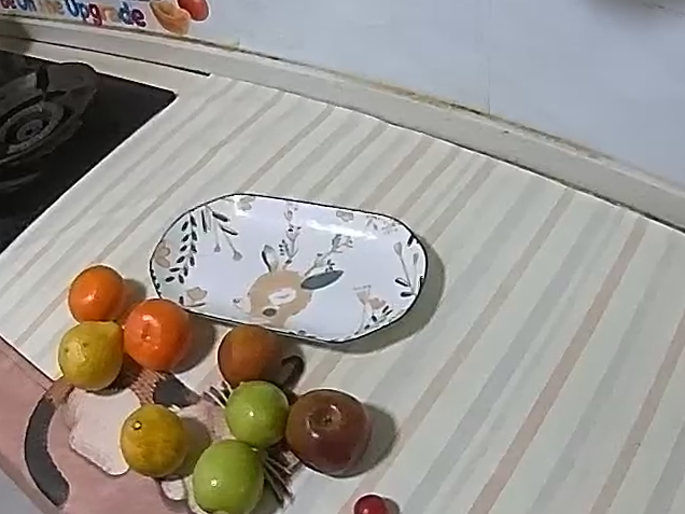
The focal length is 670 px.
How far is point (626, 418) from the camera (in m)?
0.54
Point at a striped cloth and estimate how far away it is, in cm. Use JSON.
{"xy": [556, 387], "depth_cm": 56.2}
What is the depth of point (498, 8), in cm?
58.5
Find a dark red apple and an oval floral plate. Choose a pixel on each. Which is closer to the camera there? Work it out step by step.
Dark red apple: at (329, 421), depth ≈ 49.7 cm
Oval floral plate: at (310, 271), depth ≈ 64.2 cm
Depths: 49.7 < 64.2
Closer to the camera: dark red apple
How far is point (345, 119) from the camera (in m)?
0.79
